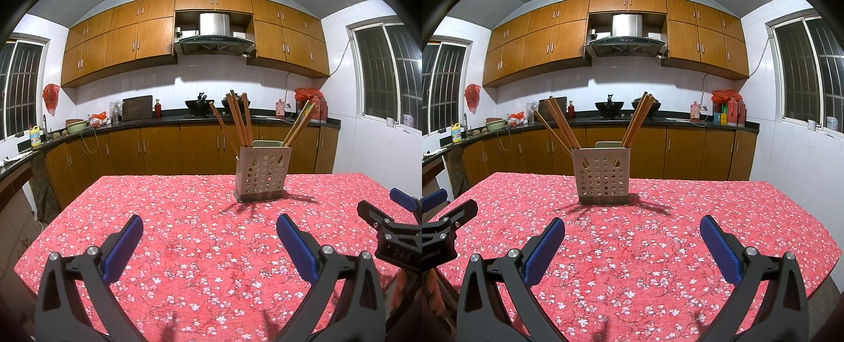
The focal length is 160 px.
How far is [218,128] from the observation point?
1.458 metres

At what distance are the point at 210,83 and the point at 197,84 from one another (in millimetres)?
158

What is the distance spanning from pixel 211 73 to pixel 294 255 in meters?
2.107

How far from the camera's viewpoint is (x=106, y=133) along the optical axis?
136.4cm

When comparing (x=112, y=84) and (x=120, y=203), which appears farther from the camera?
(x=112, y=84)

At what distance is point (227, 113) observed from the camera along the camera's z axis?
1.676 m

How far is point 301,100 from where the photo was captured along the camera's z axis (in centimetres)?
181.9

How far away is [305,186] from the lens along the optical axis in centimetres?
46.9

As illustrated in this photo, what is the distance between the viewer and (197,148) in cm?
151.3

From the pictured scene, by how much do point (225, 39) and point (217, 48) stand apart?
8.57 inches

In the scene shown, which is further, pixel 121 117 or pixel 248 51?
pixel 121 117

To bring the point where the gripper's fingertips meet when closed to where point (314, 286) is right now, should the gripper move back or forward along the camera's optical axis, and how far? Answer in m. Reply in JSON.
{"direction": "back", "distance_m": 0.087}

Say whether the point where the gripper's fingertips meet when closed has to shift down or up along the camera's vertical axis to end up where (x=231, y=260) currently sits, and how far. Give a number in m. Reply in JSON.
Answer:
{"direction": "down", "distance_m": 0.109}

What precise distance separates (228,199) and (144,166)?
1325 mm

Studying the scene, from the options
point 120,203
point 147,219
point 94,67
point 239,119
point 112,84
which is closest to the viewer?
point 239,119

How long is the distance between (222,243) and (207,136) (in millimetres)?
1292

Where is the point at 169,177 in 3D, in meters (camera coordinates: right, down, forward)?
(-0.137, 0.021, 0.529)

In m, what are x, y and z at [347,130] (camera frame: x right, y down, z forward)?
(1.665, -0.501, 1.401)

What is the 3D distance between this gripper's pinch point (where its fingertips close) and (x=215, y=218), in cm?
22.1

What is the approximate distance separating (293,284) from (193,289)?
14.6 centimetres

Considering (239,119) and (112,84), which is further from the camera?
(112,84)

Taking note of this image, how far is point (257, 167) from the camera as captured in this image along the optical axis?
1.208ft

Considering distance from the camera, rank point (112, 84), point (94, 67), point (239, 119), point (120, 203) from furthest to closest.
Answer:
point (112, 84) > point (94, 67) > point (120, 203) > point (239, 119)

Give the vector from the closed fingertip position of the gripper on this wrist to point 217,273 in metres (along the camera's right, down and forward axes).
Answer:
(0.011, 0.118, 0.078)

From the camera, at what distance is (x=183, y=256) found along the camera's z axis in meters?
0.239

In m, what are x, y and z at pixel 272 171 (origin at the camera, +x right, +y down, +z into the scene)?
(0.149, 0.001, 0.376)

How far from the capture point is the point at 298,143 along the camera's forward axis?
1571 mm
